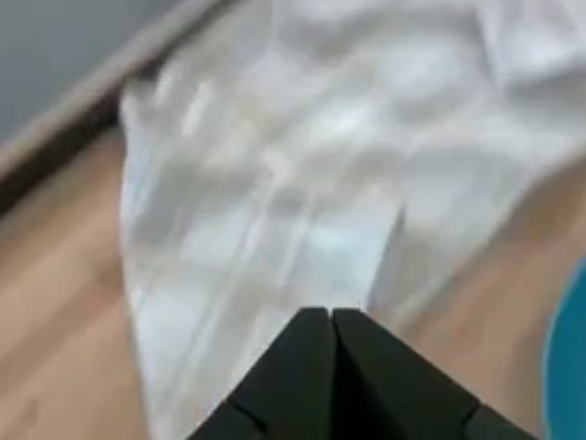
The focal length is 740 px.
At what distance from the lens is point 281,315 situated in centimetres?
42.2

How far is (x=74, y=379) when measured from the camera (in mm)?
425

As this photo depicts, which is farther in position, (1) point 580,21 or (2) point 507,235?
(1) point 580,21

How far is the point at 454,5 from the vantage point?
0.498m

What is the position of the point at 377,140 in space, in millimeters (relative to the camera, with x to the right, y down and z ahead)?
(53, -50, 466)

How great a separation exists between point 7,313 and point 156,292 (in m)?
0.097

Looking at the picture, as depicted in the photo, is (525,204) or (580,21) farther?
(580,21)

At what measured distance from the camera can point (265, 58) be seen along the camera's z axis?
1.638ft

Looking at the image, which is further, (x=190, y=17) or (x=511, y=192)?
(x=190, y=17)

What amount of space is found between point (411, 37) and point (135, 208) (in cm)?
21.7

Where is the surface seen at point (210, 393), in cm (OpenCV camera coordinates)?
(-4.5, 9.5, 40.4)

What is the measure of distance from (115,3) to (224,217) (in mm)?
1352

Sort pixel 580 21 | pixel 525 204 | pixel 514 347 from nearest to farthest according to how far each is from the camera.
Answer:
pixel 514 347, pixel 525 204, pixel 580 21

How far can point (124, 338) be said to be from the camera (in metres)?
0.433

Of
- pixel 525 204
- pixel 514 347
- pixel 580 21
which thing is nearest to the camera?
pixel 514 347

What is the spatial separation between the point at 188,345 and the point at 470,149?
8.13 inches

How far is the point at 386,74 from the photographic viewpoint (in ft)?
1.605

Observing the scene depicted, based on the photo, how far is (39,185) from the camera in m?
0.480

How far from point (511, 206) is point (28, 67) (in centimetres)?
139.8

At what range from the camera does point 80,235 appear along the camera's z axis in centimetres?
46.3

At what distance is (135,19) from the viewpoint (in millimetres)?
1632

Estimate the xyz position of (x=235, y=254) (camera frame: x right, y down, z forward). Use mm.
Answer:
(-34, 20, 439)

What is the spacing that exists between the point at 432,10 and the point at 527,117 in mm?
99
